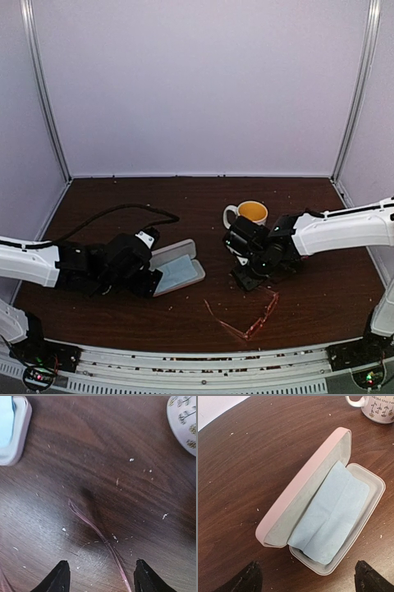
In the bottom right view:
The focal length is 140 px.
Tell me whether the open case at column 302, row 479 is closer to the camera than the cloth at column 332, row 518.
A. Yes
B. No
A.
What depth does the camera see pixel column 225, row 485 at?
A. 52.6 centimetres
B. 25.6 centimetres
B.
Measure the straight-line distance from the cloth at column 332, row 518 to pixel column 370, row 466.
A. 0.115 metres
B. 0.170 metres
A.
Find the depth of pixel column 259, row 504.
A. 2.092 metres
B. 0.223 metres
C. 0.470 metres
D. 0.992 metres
B.
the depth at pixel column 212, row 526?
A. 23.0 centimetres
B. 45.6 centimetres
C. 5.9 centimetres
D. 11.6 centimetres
A.
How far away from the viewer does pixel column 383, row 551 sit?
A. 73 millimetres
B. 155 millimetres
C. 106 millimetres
B.
